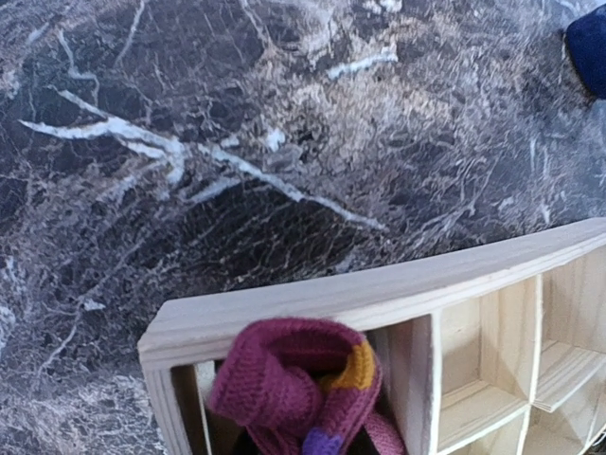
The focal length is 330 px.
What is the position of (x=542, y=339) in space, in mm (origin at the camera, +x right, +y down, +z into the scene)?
(168, 75, 168)

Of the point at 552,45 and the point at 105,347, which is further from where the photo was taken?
the point at 552,45

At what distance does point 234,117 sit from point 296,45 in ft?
0.152

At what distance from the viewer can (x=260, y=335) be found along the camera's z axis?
0.216 ft

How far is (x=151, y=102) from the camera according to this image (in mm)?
116

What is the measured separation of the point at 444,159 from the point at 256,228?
0.100 m

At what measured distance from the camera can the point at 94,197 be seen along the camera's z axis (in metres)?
0.111

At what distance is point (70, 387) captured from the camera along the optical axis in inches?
4.15

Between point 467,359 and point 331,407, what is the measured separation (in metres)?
0.122

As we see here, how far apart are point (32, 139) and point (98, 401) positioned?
115mm

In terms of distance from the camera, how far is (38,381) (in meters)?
0.101

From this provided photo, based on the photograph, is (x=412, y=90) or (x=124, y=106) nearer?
(x=124, y=106)

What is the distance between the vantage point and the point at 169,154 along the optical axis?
11.8cm

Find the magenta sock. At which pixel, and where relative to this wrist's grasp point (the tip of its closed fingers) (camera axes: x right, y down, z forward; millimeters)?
(298, 389), offset (-1, -17, -26)

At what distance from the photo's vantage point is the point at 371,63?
0.141 metres

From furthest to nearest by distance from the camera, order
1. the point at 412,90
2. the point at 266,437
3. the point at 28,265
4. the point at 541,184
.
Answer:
the point at 541,184
the point at 412,90
the point at 28,265
the point at 266,437

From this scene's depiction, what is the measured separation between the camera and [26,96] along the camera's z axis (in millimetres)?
101

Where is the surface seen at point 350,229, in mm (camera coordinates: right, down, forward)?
(24, 0, 136)
